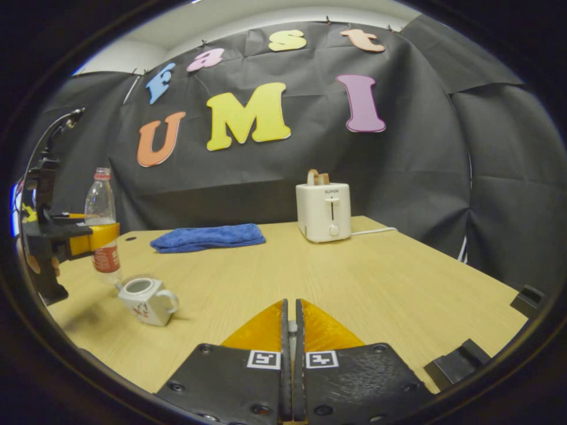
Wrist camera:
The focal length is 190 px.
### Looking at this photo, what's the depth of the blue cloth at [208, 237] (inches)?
I'd estimate 20.0 in.

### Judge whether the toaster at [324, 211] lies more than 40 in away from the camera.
nope

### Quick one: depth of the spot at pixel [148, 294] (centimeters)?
About 16.2 cm.

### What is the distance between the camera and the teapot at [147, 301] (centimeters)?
15.4 cm or so.

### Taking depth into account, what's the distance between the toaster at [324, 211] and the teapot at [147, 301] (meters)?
Close to 0.417 m.

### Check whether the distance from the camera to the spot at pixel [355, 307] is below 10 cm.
nope

